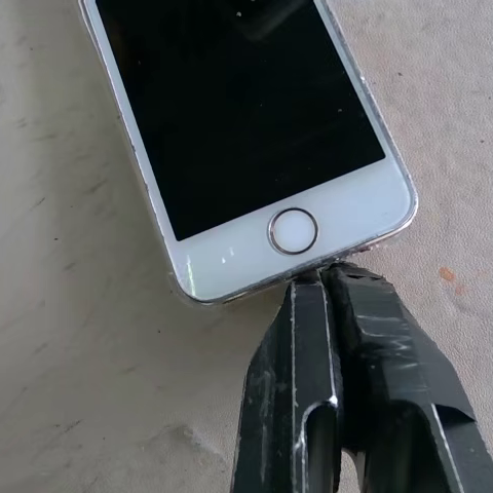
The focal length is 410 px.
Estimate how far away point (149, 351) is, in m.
0.103
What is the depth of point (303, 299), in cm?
7.9
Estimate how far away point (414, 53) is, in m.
0.111
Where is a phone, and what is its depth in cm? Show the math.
Location: (272, 169)
Endpoints: (134, 157), (360, 78)
Size in the image = √((360 − 134)² + (157 − 78)²) = 239 px
True size ≈ 5.8 cm
Distance = focal length × true size ÷ size in the image = 410 × 5.8 ÷ 239 = 9.9 cm
